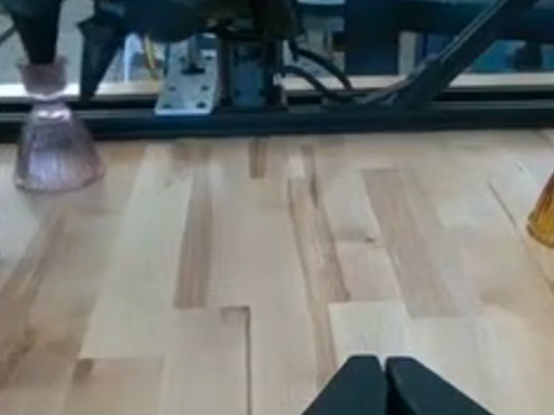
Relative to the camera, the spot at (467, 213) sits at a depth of 53.5 cm.
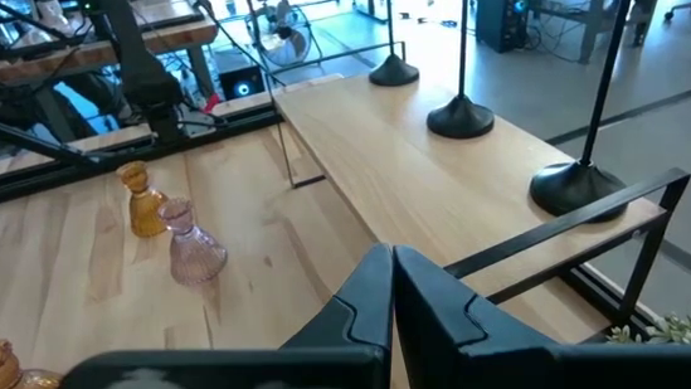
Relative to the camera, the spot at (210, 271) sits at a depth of 50.4 cm.
